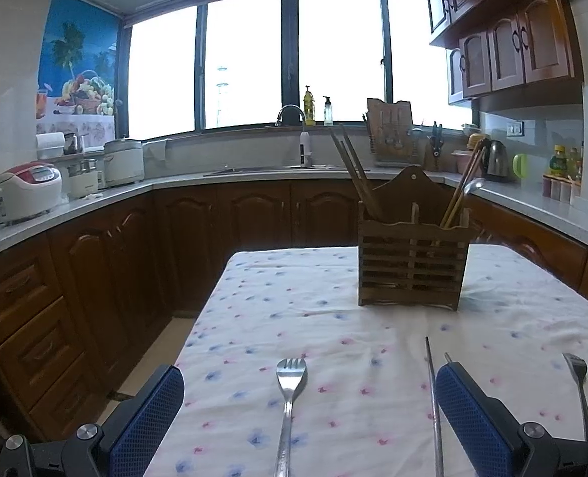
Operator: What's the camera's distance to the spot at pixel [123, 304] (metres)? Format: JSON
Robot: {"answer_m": 1.19}
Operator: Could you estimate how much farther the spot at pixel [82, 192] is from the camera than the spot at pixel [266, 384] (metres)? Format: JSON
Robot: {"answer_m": 1.02}
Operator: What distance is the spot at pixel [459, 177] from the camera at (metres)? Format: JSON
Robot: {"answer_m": 1.39}
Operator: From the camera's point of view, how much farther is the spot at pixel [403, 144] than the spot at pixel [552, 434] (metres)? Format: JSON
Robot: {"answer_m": 1.49}
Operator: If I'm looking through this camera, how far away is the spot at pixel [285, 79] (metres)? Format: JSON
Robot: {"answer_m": 1.92}
